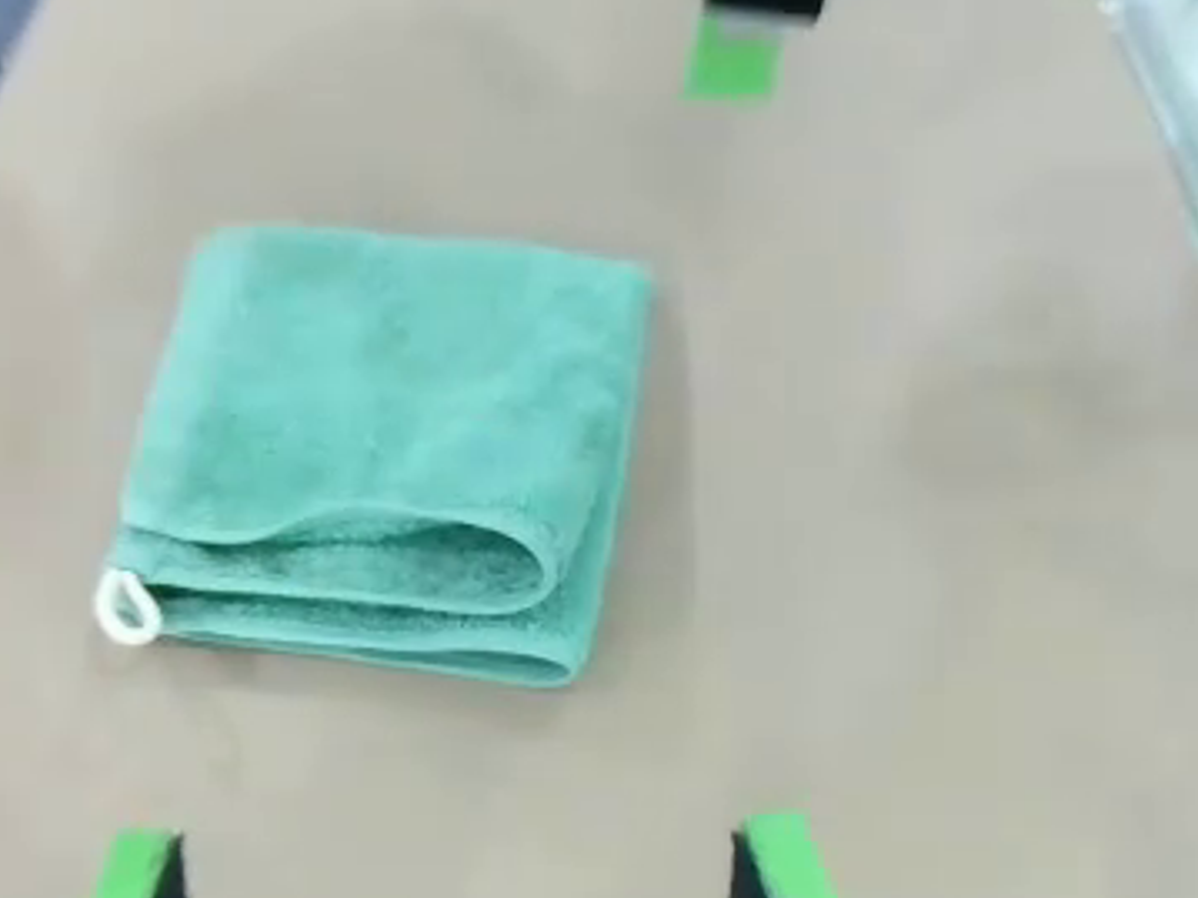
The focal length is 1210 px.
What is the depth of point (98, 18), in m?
0.61
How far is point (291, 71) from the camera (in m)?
0.56
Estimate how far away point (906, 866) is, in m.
0.35
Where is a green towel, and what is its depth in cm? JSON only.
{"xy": [378, 469], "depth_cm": 42.8}
